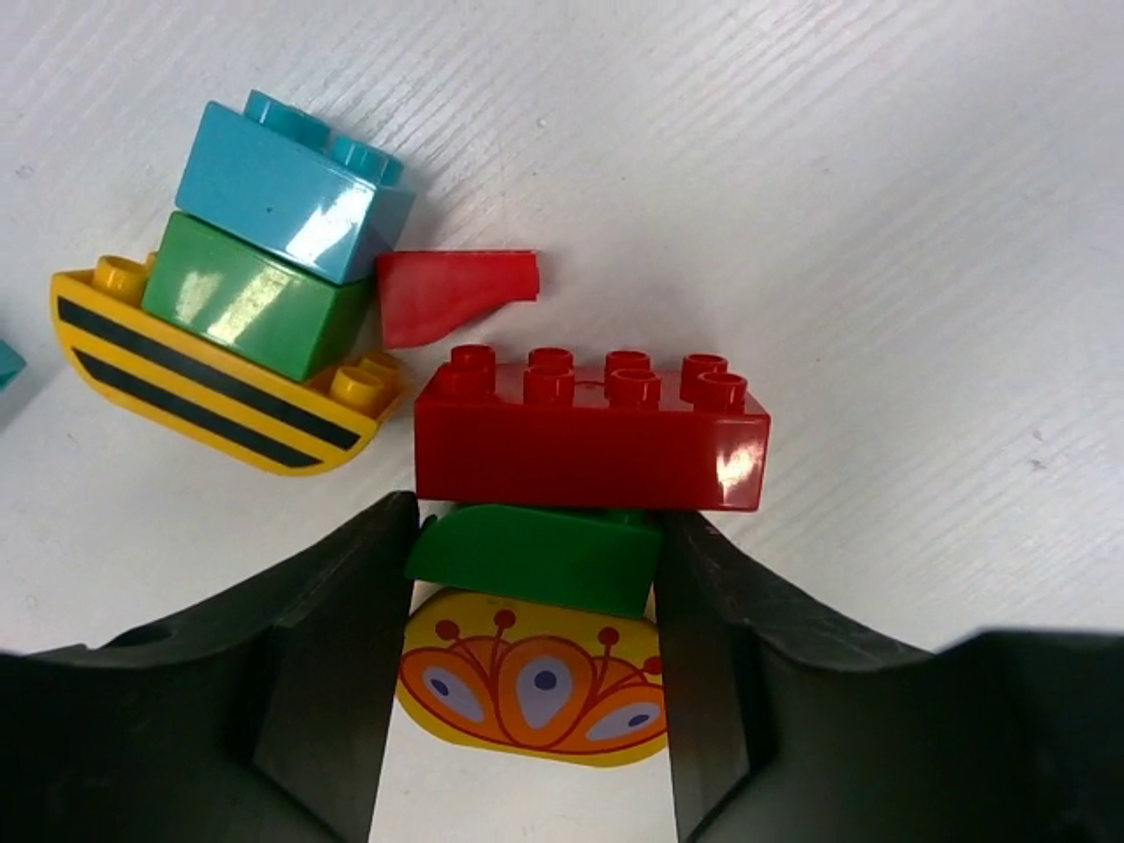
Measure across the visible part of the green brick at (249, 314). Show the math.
Real size ~ 1.8 cm
Endpoints: (237, 351), (270, 257)
Size in the image = sqrt((270 - 237)**2 + (351 - 257)**2) = 100 px
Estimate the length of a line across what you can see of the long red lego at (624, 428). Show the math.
Real size ~ 6.3 cm
Endpoints: (414, 423), (767, 432)
Size in the image = sqrt((767 - 414)**2 + (432 - 423)**2) = 353 px
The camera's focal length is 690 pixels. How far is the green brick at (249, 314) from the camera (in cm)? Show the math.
Distance from the camera = focal length * real size / size in the image = 690 * 1.8 / 100 = 12.4 cm
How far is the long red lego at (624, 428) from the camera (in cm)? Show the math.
Distance from the camera = focal length * real size / size in the image = 690 * 6.3 / 353 = 12.3 cm
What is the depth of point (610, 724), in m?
0.140
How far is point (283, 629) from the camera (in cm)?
7.8
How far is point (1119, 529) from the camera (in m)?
0.167
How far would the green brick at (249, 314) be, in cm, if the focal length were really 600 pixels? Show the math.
Distance from the camera = focal length * real size / size in the image = 600 * 1.8 / 100 = 10.8 cm
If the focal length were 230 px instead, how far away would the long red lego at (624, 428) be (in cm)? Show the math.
Distance from the camera = focal length * real size / size in the image = 230 * 6.3 / 353 = 4.1 cm
